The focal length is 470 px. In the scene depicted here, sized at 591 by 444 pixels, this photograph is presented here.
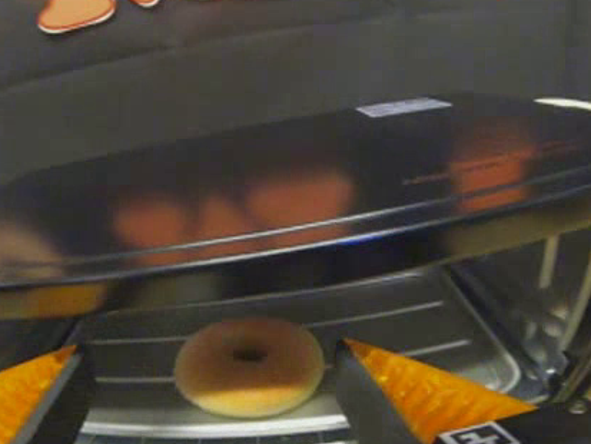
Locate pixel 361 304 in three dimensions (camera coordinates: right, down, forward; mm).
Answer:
(38, 53, 261)

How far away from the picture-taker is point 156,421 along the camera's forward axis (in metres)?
0.187

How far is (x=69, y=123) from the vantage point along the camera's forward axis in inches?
25.07

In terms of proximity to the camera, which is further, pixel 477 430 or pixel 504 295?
pixel 504 295

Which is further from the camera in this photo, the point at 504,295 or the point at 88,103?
the point at 88,103

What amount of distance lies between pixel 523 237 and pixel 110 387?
20.1 cm

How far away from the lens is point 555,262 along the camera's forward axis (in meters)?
0.156

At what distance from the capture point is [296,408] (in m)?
0.187

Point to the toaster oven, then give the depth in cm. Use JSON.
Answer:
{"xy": [285, 229], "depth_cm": 11.8}

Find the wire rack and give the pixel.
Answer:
(399,314)

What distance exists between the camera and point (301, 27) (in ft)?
2.005

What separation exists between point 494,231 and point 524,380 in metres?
0.110

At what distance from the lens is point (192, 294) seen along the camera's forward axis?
4.27 inches

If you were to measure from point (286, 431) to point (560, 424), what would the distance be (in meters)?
0.124

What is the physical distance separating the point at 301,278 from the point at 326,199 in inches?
1.42

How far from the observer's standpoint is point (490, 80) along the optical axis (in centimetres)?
66.0

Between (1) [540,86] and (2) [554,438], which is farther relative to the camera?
(1) [540,86]

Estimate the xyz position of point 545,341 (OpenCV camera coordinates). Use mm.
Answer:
(104, 56, 165)

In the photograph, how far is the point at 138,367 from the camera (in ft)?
0.740
